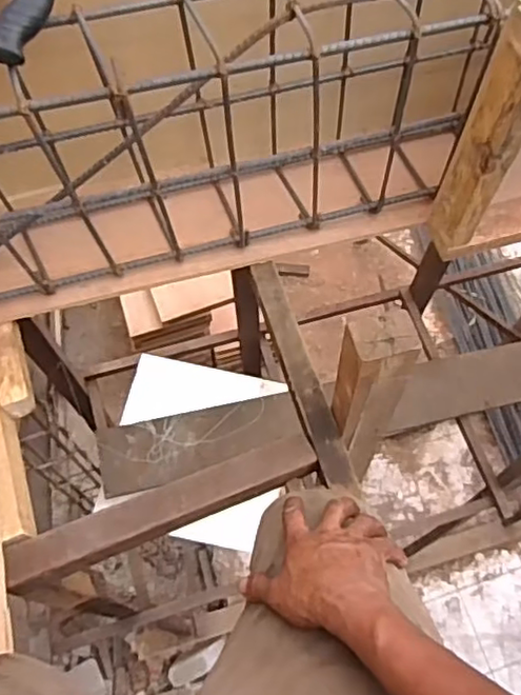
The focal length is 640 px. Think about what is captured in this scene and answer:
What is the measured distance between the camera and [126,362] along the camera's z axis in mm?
2130

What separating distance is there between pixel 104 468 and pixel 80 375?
0.351 metres

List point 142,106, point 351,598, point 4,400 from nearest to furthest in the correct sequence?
point 351,598 → point 142,106 → point 4,400

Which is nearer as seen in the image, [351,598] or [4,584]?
[351,598]

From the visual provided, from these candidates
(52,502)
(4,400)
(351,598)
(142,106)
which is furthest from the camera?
(52,502)

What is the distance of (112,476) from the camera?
188.8 centimetres

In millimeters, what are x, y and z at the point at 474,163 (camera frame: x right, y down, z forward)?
(264, -228, 766)

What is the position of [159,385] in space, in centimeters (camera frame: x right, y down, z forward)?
(-31.0, 11.2, 202.8)

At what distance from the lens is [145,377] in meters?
2.061

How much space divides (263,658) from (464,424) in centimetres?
150.9

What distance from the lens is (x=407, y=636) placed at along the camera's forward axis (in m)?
0.494

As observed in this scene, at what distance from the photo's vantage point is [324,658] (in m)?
0.557

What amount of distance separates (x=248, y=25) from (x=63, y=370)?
4.313ft

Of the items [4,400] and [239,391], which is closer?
[4,400]

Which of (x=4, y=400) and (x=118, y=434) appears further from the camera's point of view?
(x=118, y=434)

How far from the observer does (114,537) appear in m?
0.799

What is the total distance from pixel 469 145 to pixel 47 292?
1.945 ft

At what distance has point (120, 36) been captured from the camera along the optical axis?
72.5cm

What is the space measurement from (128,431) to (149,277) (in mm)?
1069

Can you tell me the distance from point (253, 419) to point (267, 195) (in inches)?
43.29

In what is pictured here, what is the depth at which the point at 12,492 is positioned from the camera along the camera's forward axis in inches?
32.37

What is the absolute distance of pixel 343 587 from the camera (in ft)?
1.790

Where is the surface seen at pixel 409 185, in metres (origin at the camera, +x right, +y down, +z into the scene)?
(0.235, -0.255, 0.981)
